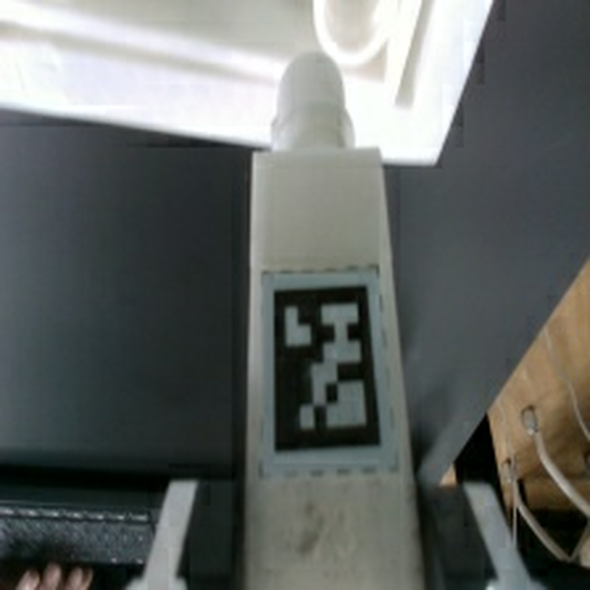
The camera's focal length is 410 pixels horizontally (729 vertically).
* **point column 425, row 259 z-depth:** 284 mm.
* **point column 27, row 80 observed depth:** 177 mm.
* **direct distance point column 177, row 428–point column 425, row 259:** 237 mm.
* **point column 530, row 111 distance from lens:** 228 mm.
